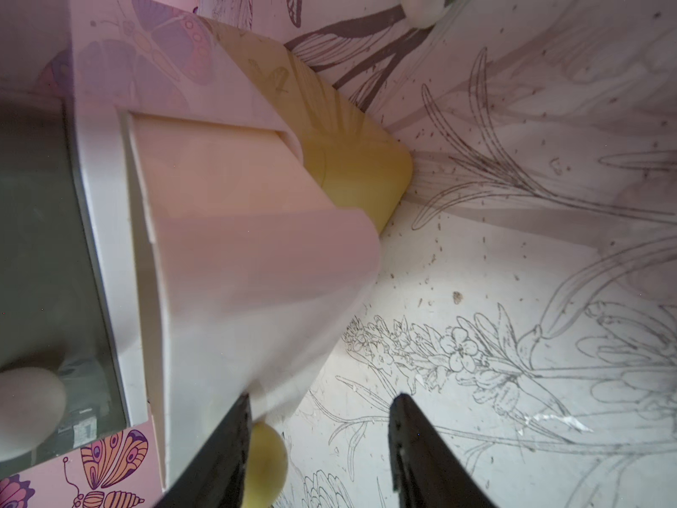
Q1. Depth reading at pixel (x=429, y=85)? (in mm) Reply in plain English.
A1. It's 151 millimeters away.

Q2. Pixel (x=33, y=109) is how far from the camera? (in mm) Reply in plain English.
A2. Approximately 68 millimeters.

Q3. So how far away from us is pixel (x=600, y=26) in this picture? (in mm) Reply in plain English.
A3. Looks like 101 millimeters.

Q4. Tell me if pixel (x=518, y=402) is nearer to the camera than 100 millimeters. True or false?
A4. false

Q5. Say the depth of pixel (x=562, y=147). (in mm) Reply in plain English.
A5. Looks like 113 millimeters.

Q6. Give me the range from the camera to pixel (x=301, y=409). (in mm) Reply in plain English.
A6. About 309 millimeters.

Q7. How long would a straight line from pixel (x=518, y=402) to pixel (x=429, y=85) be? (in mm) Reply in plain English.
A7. Close to 151 millimeters.

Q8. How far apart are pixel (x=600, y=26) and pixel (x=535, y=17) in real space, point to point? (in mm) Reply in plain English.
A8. Around 23 millimeters, point to point.

